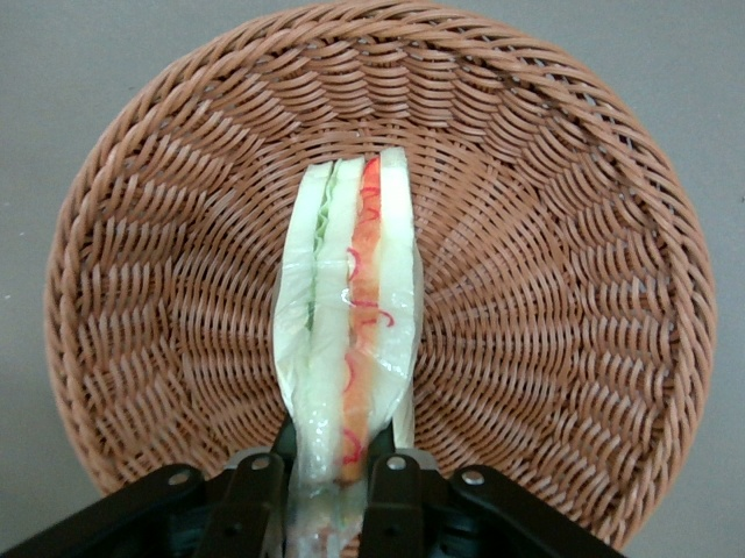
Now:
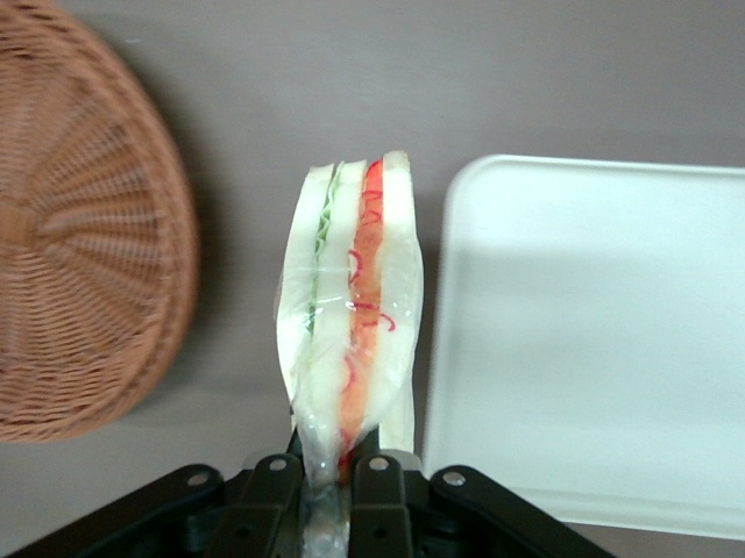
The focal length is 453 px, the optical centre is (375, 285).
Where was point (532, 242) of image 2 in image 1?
out of view
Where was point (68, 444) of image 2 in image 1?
out of view
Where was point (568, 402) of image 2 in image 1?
out of view
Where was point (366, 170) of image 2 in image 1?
moved
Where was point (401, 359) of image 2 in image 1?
moved
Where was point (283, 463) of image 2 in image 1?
on the gripper
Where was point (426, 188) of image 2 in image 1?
out of view
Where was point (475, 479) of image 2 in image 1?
on the gripper
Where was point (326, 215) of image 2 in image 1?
moved
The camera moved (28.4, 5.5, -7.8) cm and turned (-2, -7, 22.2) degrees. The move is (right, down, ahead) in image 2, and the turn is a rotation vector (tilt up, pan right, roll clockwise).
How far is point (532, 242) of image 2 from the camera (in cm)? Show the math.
In image 1: out of view, so can't triangulate
Depth by eye ~ 30.3 cm
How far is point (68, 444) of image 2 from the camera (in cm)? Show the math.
In image 1: out of view, so can't triangulate
Depth by eye ~ 37.3 cm
